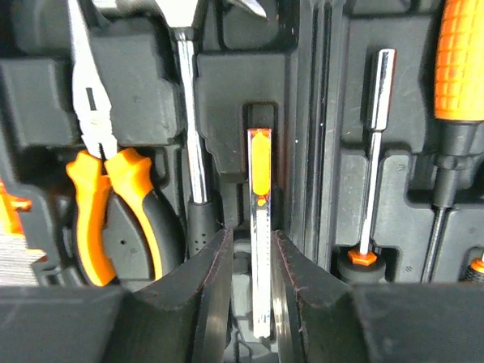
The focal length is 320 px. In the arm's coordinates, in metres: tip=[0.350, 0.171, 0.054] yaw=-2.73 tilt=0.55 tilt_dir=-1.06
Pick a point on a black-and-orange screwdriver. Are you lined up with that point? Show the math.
Black-and-orange screwdriver: at (480, 30)
Where the gripper would land: (252, 225)
Gap right in the picture ≈ 0.088 m
Gap up in the picture ≈ 0.087 m
Picture right, in the arm's axes = (cos(yaw), sin(yaw)) = (cos(-2.73), sin(-2.73)) = (-0.916, -0.400)
Picture up, in the arm's axes = (-sin(yaw), cos(yaw)) = (0.400, -0.916)
Move = gap right * picture right + gap up * picture up = 0.088 * (-0.916, -0.400) + 0.087 * (0.400, -0.916) = (-0.046, -0.115) m
Goal = tip + move = (0.350, 0.171) + (-0.046, -0.115) = (0.304, 0.056) m
Length of the move = sqrt((-0.046)^2 + (-0.115)^2) = 0.124 m
Lined up (within 0.02 m)? 0.124 >= 0.02, so no
